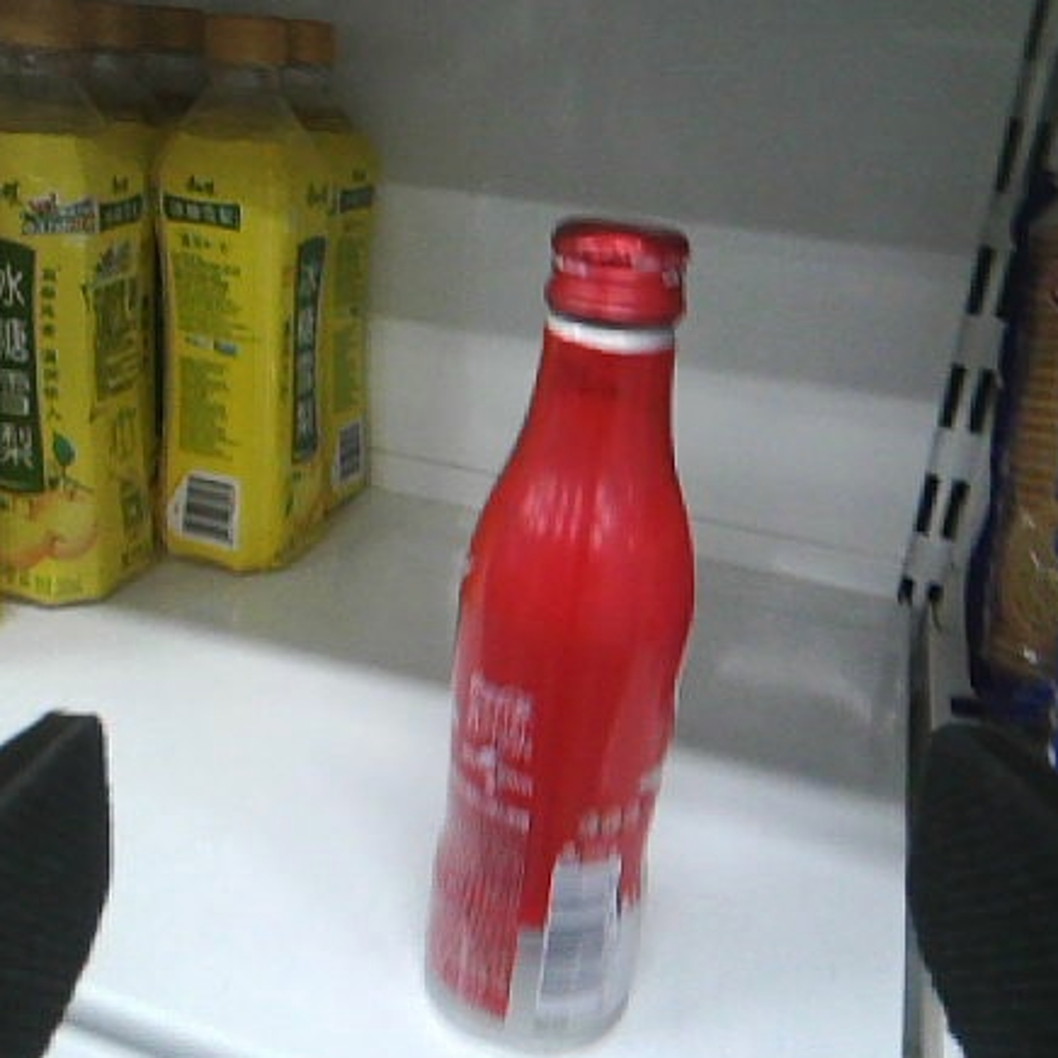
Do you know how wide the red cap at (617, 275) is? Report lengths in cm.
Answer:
2.5 cm
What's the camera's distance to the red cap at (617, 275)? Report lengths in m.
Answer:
0.232 m
